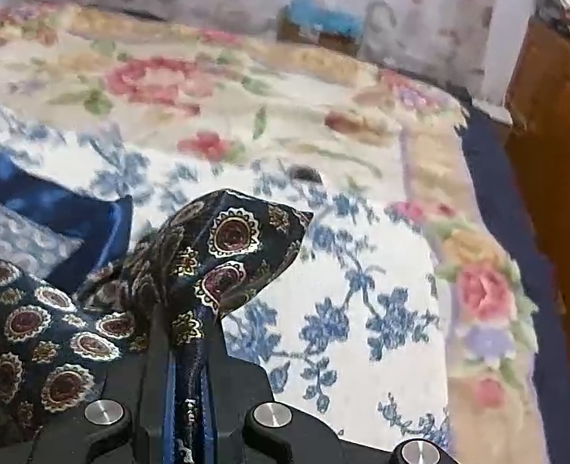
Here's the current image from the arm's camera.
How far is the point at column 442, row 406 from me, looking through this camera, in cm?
Estimated at 20.6 cm.
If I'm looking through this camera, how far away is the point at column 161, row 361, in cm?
Somewhere near 9.3 cm.
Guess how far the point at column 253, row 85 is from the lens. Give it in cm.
That's 103.1 cm.
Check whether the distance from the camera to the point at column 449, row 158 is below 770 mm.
no
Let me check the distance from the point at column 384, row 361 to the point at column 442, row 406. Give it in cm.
Somewhere around 3.7 cm.
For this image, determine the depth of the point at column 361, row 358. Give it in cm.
I'd estimate 22.0 cm.
